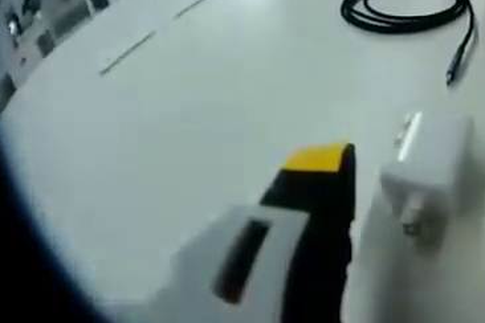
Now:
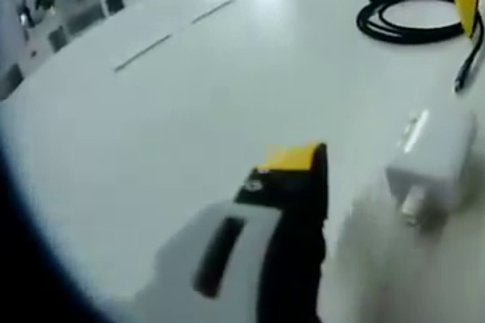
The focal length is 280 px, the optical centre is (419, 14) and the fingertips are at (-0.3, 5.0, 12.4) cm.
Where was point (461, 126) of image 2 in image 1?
[457, 127]
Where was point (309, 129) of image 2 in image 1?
[299, 130]
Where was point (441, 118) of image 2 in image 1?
[434, 117]
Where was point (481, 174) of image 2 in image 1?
[479, 174]
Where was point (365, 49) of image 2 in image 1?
[351, 41]
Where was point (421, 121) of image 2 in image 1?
[415, 124]
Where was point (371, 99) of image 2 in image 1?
[360, 96]
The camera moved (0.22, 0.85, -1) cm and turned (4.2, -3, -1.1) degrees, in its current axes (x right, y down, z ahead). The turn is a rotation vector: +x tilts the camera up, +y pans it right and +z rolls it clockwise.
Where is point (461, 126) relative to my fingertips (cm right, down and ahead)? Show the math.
Match in image 1: (457, 127)
Lens distortion: small
Corrected for the turn = (457, 127) rotated by (-4.2, 3, 1.1) degrees = (471, 154)
Parallax in y = 154 - 126 = 28 px
Pixels from centre = 154 - 14 = 140 px
Depth = (focal length * move down - pixels from centre * move ahead) / parallax = (280 * 0.85 - 140 * (-1)) / 28 = (238 - (-140)) / 28 = 378 / 28 = 13.5 cm
Right of the camera ≈ 2.2 cm
Down from the camera ≈ 5.8 cm
Offset = (right, down, depth) - fingertips = (2.2, 5.8, 13.5) - (-0.3, 5.0, 12.4) = (2.5, 0.8, 1.1) cm
Between the fingers? maybe
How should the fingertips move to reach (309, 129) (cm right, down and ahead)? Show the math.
Match in image 1: (299, 130)
Lens distortion: large, but it mostly cancels out here
Corrected for the turn = (299, 130) rotated by (-4.2, 3, 1.1) degrees = (310, 150)
Parallax in y = 150 - 129 = 21 px
Pixels from centre = 150 - 14 = 136 px
Depth = (focal length * move down - pixels from centre * move ahead) / parallax = (280 * 0.85 - 136 * (-1)) / 21 = (238 - (-136)) / 21 = 374 / 21 = 17.8 cm
Right of the camera ≈ -7.9 cm
Down from the camera ≈ 8.2 cm
Offset = (right, down, depth) - fingertips = (-7.9, 8.2, 17.8) - (-0.3, 5.0, 12.4) = (-7.6, 3.2, 5.4) cm
Between the fingers? no
